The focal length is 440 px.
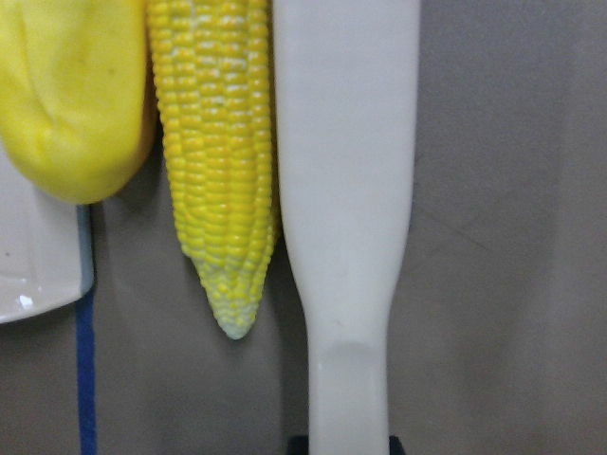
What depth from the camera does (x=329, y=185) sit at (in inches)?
4.79

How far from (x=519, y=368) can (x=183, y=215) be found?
14.6 centimetres

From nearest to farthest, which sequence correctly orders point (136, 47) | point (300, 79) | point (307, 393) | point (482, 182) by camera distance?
point (300, 79) → point (136, 47) → point (482, 182) → point (307, 393)

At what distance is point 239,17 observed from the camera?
13.1cm

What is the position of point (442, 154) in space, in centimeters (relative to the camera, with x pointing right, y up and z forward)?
(5.3, 2.8, 16.9)

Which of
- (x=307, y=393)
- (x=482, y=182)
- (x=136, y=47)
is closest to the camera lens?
(x=136, y=47)

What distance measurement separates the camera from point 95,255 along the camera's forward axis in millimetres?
201

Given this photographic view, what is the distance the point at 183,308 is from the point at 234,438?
6.6cm

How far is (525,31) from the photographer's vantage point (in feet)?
0.516

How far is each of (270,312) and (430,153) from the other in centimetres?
9.4

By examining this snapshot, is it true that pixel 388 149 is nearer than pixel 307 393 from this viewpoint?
Yes

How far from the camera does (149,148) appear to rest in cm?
16.6

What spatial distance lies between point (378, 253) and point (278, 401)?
0.108 metres

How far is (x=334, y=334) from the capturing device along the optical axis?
12.6cm

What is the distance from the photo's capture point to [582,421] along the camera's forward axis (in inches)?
7.04

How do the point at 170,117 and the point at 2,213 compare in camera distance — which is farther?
the point at 2,213

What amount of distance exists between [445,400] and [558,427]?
0.047 metres

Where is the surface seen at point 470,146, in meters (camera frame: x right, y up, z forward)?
(0.063, 0.030, 0.167)

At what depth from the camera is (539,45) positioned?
15.7 centimetres

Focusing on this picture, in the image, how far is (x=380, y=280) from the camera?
0.125m

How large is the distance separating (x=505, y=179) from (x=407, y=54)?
2.95 inches

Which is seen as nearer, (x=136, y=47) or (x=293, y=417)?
(x=136, y=47)

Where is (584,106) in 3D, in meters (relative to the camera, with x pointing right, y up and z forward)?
(0.102, 0.043, 0.159)
